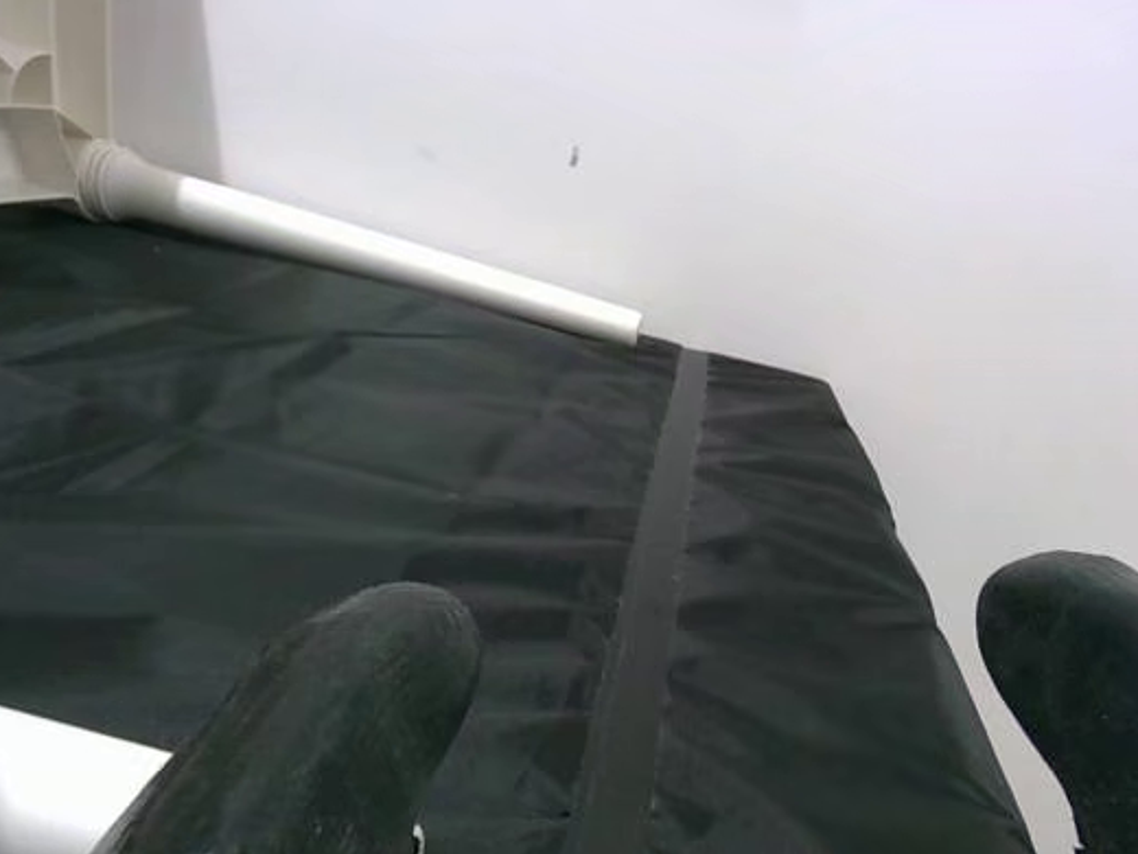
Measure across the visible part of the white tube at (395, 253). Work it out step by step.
Physical size ≈ 35.8 cm
Opposite edges: (79, 174), (638, 314)
Apparent size = √((638 - 79)² + (314 - 174)²) = 576 px
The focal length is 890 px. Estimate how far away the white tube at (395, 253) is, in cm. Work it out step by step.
Depth = focal length × physical size / apparent size = 890 × 35.8 / 576 = 55.3 cm
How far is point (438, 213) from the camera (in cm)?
60.5
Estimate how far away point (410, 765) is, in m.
0.079
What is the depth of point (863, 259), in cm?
58.5
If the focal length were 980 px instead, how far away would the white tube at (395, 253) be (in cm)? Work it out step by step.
Depth = focal length × physical size / apparent size = 980 × 35.8 / 576 = 60.9 cm
